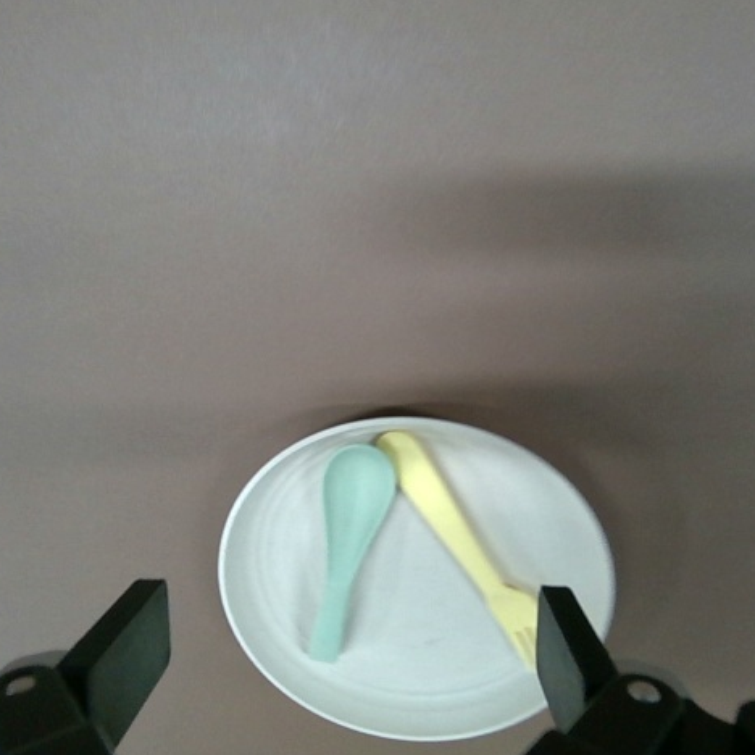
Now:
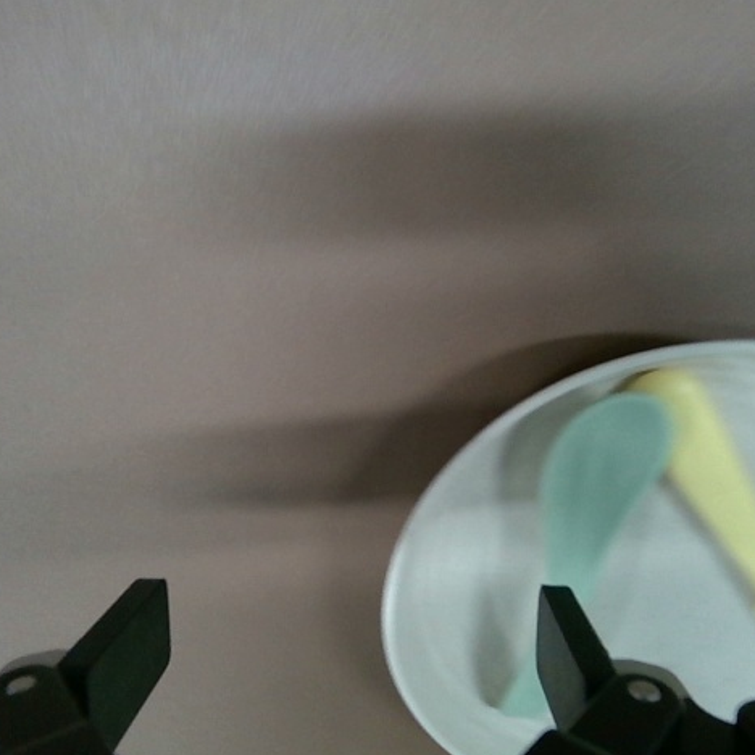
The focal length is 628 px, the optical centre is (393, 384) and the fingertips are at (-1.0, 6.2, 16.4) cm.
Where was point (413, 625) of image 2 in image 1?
[247, 584]
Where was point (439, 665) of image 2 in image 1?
[269, 618]
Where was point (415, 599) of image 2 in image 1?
[247, 564]
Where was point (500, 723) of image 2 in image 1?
[310, 665]
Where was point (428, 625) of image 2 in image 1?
[259, 586]
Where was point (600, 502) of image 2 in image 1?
[357, 513]
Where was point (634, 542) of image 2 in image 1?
[398, 546]
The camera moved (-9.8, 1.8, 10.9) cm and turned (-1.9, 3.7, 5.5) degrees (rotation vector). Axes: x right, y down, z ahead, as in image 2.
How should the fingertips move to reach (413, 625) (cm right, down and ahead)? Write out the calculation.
Same point in image 1: (247, 584)
Lens distortion: small
Without the rotation = (247, 584) rotated by (1.9, -3.7, -5.5) degrees = (224, 579)
Shift in x = 224 - 413 = -189 px
Pixels from centre = 224 - 393 = -169 px
Depth = (focal length × move right - pixels from centre × move ahead) / shift = (628 × (-9.8) - (-169) × 10.9) / (-189) = (-6154.4 - (-1842.1)) / (-189) = -4312.3 / (-189) = 22.8 cm
Right of the camera = (x - centre x) × depth / focal length = (413 - 393) × 22.8 / 628 = 0.7 cm
Down from the camera = (y - centre y) × depth / focal length = (625 - 384) × 22.8 / 628 = 8.7 cm
From the fingertips = (right, down, depth) - fingertips = (0.7, 8.7, 22.8) - (-1.0, 6.2, 16.4) = (1.7, 2.5, 6.4) cm
Between the fingers? no
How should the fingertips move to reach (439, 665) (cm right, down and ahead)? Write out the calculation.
Same point in image 1: (269, 618)
Lens distortion: small
Without the rotation = (269, 618) rotated by (1.9, -3.7, -5.5) degrees = (250, 610)
Shift in x = 250 - 439 = -189 px
Pixels from centre = 250 - 393 = -143 px
Depth = (focal length × move right - pixels from centre × move ahead) / shift = (628 × (-9.8) - (-143) × 10.9) / (-189) = (-6154.4 - (-1558.7)) / (-189) = -4595.7 / (-189) = 24.3 cm
Right of the camera = (x - centre x) × depth / focal length = (439 - 393) × 24.3 / 628 = 1.8 cm
Down from the camera = (y - centre y) × depth / focal length = (665 - 384) × 24.3 / 628 = 10.9 cm
From the fingertips = (right, down, depth) - fingertips = (1.8, 10.9, 24.3) - (-1.0, 6.2, 16.4) = (2.8, 4.7, 7.9) cm
Between the fingers? no
